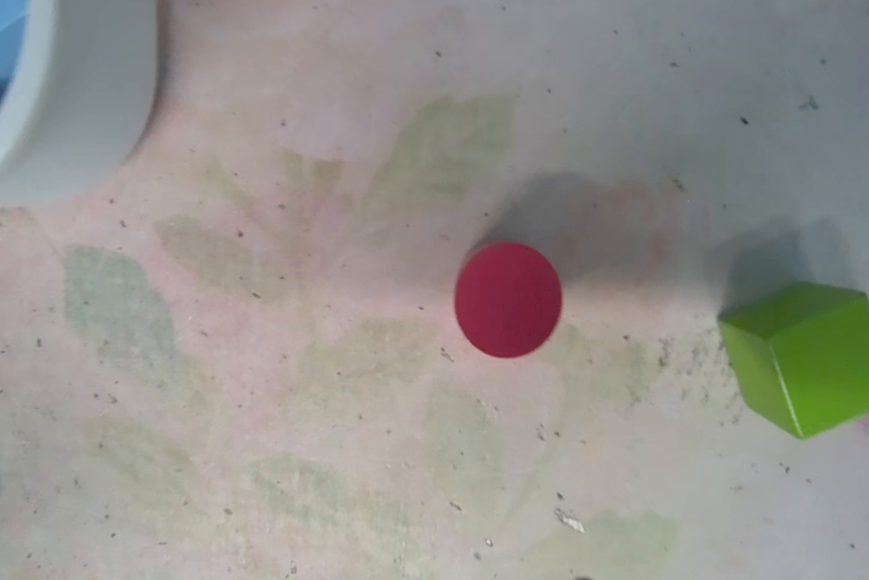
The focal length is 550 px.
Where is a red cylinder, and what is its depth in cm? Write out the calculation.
Position in the image: (507, 299)
Edges: (508, 243), (508, 358)
Size in pixels = 358 − 243 = 115 px
Physical size ≈ 2.9 cm
Distance = focal length × physical size / size in pixels = 550 × 2.9 / 115 = 13.9 cm
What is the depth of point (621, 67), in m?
0.175
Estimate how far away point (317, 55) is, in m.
0.174
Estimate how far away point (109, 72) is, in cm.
13.9
